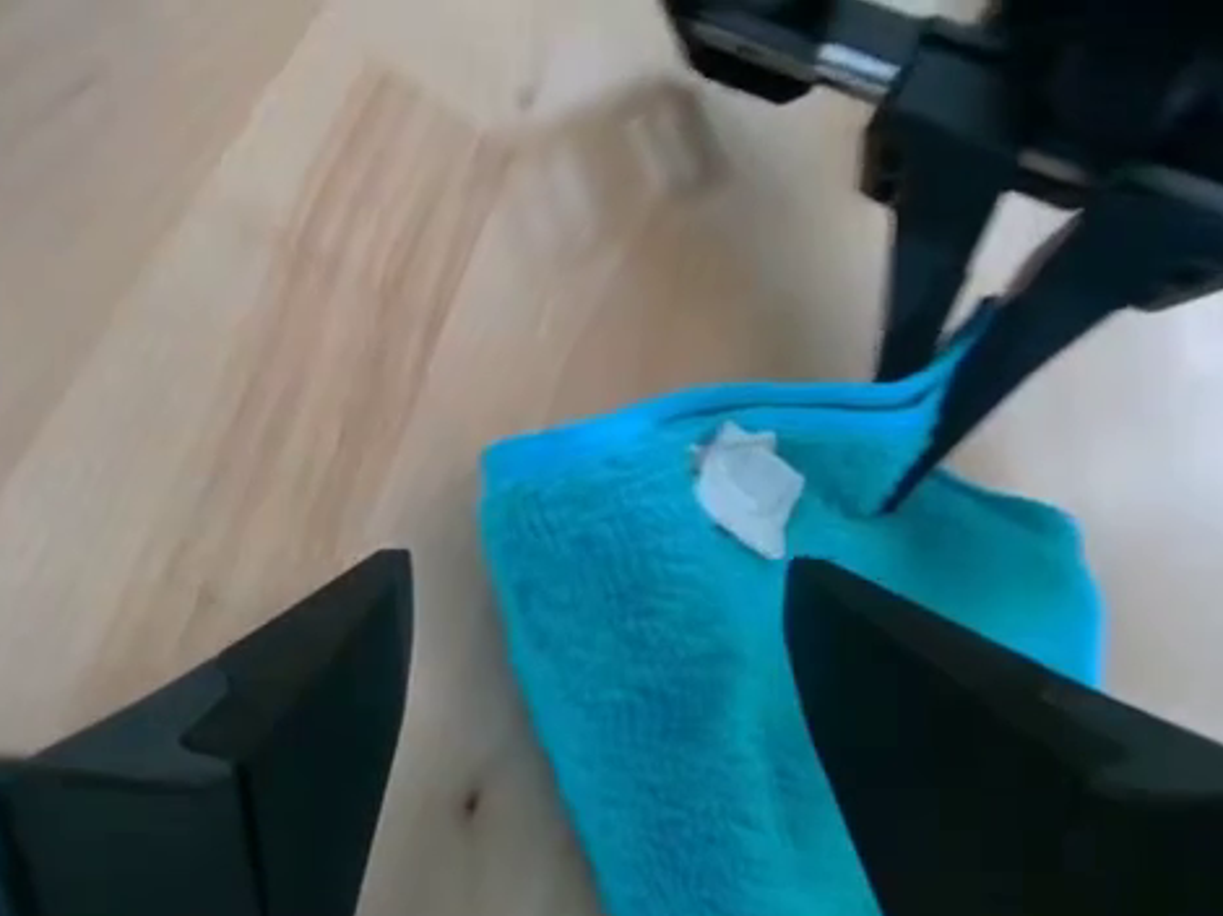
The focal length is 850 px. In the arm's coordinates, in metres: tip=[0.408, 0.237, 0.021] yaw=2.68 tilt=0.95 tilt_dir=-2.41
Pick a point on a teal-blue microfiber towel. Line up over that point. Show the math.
Teal-blue microfiber towel: pixel (641, 599)
Going straight down, the gripper lands at: (499, 669)
Offset right in the picture ≈ 0.021 m
Offset up in the picture ≈ 0.013 m
Picture right, in the arm's axes = (cos(yaw), sin(yaw)) = (cos(2.68), sin(2.68)) = (-0.895, 0.445)
Picture up, in the arm's axes = (-sin(yaw), cos(yaw)) = (-0.445, -0.895)
Move = offset right × picture right + offset up × picture up = 0.021 × (-0.895, 0.445) + 0.013 × (-0.445, -0.895) = (-0.025, -0.002) m
New position = tip + move = (0.408, 0.237) + (-0.025, -0.002) = (0.383, 0.235) m
Distance to move = √((-0.025)² + (-0.002)²) = 0.025 m
Already lined up (within 0.02 m)? 0.025 ≥ 0.02, so no
